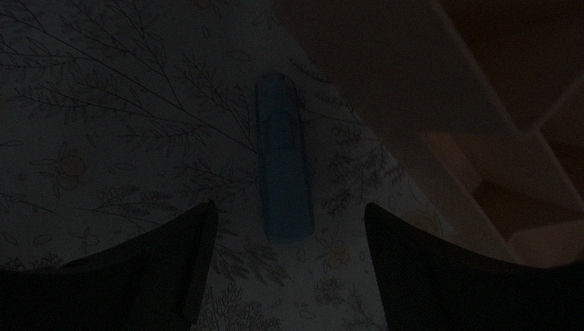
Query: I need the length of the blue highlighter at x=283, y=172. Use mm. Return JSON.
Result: {"result_mm": 85}
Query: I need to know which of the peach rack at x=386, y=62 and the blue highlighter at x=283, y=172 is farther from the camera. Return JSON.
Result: {"result": "blue highlighter"}
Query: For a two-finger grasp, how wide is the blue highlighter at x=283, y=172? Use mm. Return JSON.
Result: {"result_mm": 24}
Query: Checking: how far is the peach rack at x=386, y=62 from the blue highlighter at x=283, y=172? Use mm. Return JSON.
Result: {"result_mm": 68}
